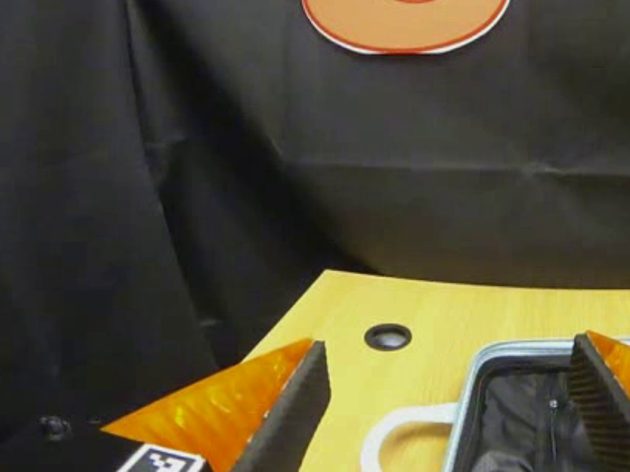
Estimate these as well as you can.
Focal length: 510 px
Question: depth of pixel x=587, y=70
a. 30.0 cm
b. 42.7 cm
Answer: b. 42.7 cm

Question: Depth of pixel x=124, y=104 from the viewer?
a. 35.1 cm
b. 60.6 cm
Answer: b. 60.6 cm

Question: Say the depth of pixel x=474, y=348.
a. 71.5 cm
b. 47.4 cm
Answer: b. 47.4 cm

Question: Is pixel x=452, y=30 more than 40 cm from where the picture was taken?
a. No
b. Yes
Answer: b. Yes

Question: In three-dimensional space, how far apart are pixel x=452, y=30 and pixel x=587, y=70?
a. 26.8 cm
b. 15.8 cm
Answer: b. 15.8 cm

